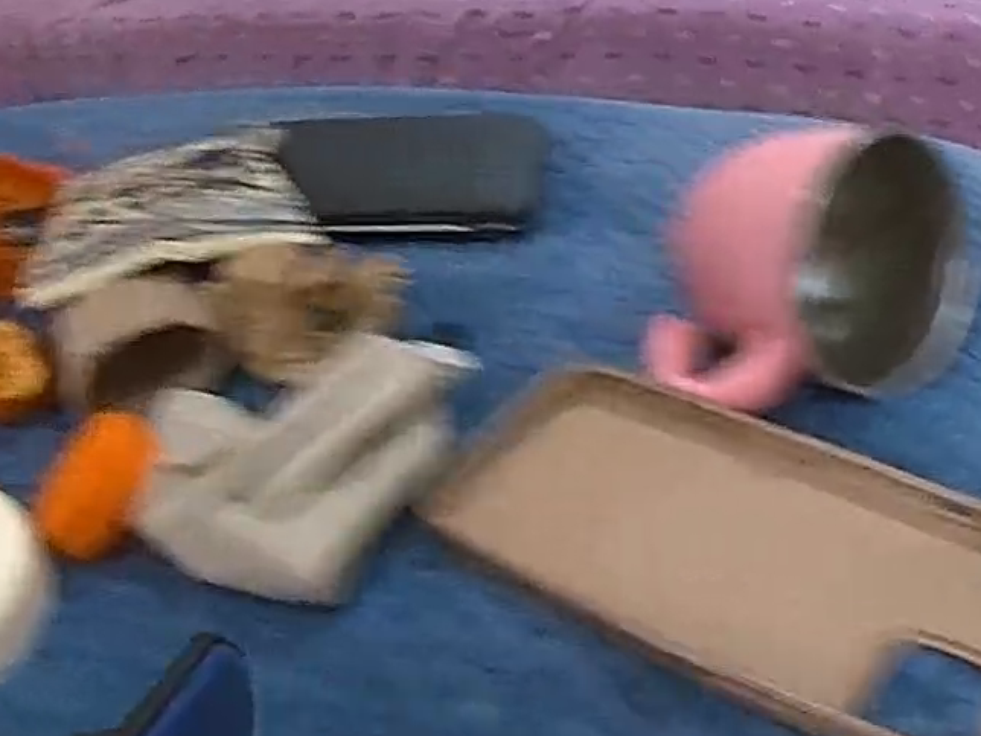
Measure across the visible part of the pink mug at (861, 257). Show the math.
Real size ~ 9.1 cm
Edges: (682, 286), (963, 242)
Size in the image = sqrt((963 - 682)**2 + (286 - 242)**2) = 284 px
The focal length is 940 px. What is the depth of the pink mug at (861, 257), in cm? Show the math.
Depth = focal length * real size / size in the image = 940 * 9.1 / 284 = 30.1 cm
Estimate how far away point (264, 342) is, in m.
0.264
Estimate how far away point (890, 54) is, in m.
0.918
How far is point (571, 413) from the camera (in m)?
0.261
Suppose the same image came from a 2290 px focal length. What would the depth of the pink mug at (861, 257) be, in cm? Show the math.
Depth = focal length * real size / size in the image = 2290 * 9.1 / 284 = 73.4 cm
